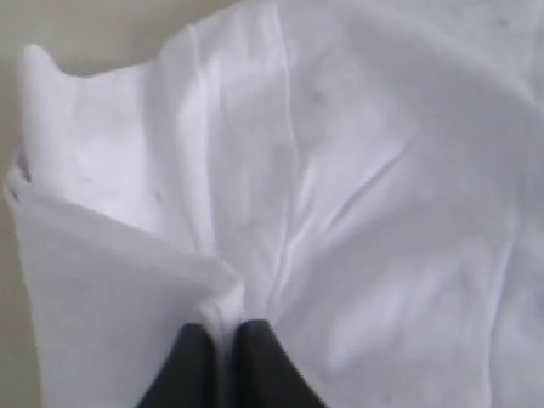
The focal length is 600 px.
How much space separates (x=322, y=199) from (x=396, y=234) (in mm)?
28

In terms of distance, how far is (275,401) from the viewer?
8.6 cm

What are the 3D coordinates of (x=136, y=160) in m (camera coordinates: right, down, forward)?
(-0.052, -0.016, 0.225)

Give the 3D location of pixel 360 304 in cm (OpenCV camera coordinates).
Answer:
(2.8, 3.3, 19.8)

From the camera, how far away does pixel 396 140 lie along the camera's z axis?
0.219 metres

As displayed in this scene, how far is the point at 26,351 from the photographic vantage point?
21.0cm

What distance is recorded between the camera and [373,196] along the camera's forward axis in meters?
0.212

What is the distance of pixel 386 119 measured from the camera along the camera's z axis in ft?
0.731

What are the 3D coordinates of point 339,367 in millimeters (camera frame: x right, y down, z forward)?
(21, 52, 192)

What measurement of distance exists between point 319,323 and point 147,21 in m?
0.148

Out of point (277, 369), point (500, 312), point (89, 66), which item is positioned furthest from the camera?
point (89, 66)

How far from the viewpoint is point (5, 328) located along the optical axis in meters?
0.214

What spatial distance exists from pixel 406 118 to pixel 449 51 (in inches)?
1.22

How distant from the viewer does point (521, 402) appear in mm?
183

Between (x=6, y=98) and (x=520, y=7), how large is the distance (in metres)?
0.207

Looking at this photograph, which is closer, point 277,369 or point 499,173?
point 277,369

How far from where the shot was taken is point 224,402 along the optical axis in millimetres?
103

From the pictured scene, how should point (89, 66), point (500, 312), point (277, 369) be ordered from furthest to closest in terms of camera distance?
1. point (89, 66)
2. point (500, 312)
3. point (277, 369)

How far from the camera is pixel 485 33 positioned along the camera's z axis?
0.753 ft

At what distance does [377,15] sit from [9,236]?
168 millimetres

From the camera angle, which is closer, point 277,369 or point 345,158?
point 277,369

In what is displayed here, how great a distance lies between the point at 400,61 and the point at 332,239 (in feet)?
0.244
